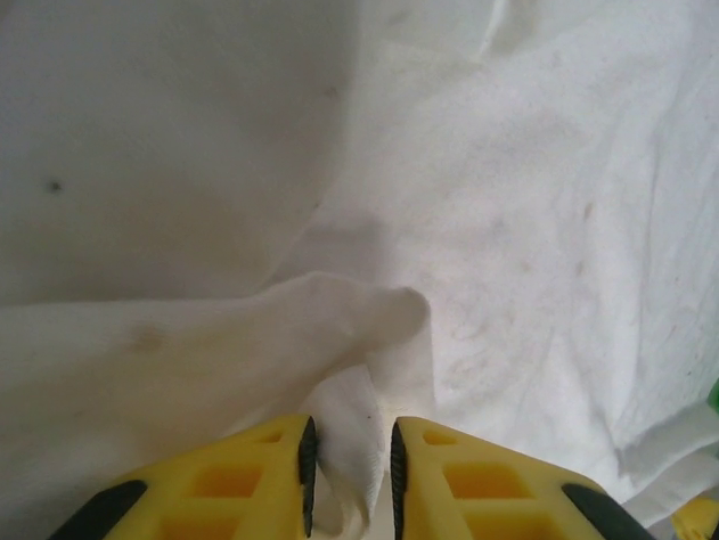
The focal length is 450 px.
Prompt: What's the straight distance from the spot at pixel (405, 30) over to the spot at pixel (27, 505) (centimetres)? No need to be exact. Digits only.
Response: 12

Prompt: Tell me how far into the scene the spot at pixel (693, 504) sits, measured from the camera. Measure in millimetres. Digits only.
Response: 394

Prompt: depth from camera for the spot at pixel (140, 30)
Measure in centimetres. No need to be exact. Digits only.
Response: 7

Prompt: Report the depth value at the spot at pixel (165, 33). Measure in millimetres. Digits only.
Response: 73

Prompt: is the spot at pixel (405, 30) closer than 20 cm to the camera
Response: Yes.

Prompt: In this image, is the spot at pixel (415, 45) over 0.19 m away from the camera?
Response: No.

